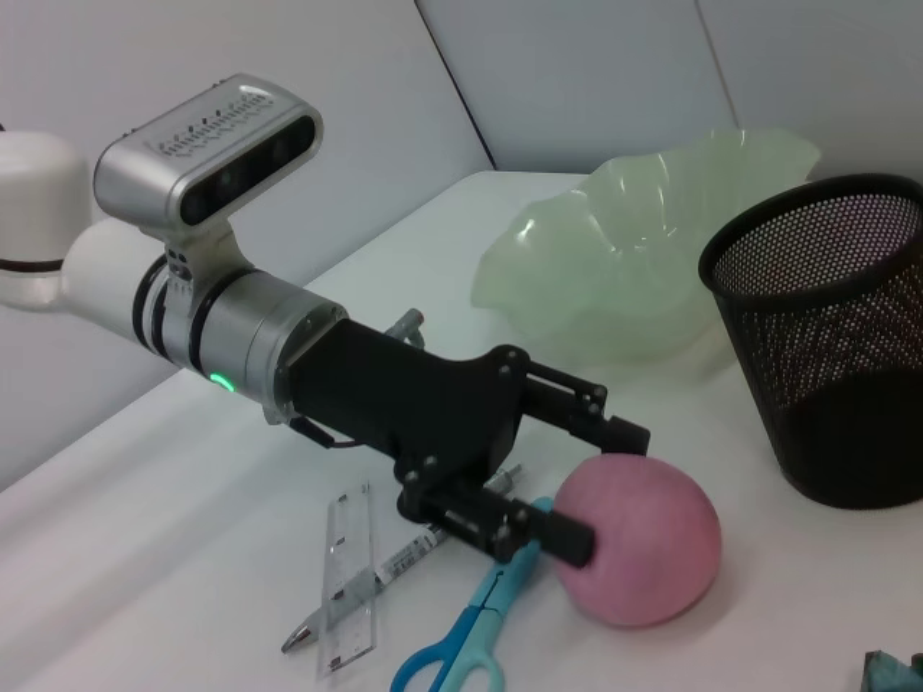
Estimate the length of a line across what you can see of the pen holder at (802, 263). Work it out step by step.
Real span ~ 12.5 cm
Edge pixels: (811, 185), (811, 496)
Span in pixels = 496 - 185 = 311 px
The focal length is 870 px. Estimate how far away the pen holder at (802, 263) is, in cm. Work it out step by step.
Depth = focal length * real span / span in pixels = 870 * 12.5 / 311 = 35.0 cm
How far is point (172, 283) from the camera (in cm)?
37.5
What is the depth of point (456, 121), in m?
0.965
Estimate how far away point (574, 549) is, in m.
0.318
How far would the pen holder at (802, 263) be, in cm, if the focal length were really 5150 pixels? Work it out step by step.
Depth = focal length * real span / span in pixels = 5150 * 12.5 / 311 = 207.0 cm
